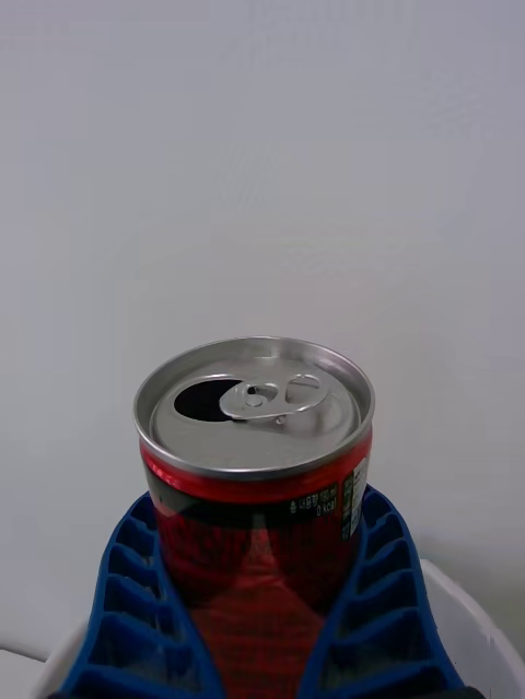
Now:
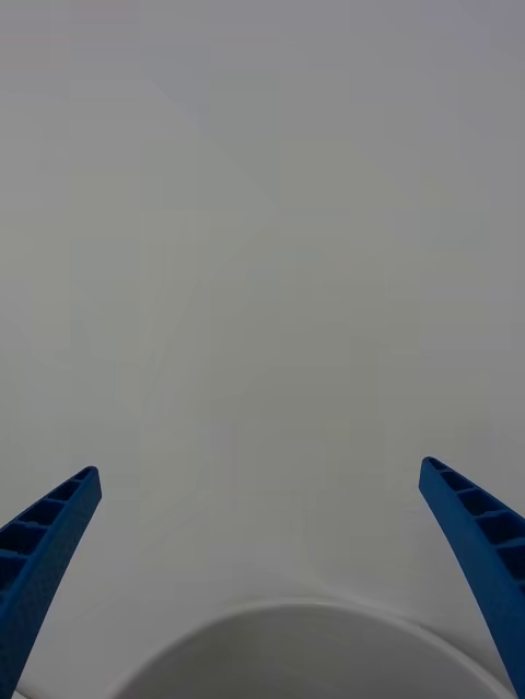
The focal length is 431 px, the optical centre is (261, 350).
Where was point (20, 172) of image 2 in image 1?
out of view
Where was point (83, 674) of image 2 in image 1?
[50, 618]
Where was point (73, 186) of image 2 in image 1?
out of view
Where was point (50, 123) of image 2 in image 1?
out of view
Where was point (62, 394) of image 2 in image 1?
out of view
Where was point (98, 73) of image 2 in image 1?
out of view
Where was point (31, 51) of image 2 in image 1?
out of view
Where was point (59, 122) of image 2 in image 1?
out of view
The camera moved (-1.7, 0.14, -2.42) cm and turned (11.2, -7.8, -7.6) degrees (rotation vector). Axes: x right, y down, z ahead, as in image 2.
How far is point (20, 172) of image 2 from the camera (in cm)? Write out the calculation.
Match in image 1: out of view, so can't triangulate
Depth ≈ 33.9 cm
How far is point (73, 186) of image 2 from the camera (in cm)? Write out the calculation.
Match in image 1: out of view, so can't triangulate
Depth ≈ 31.4 cm
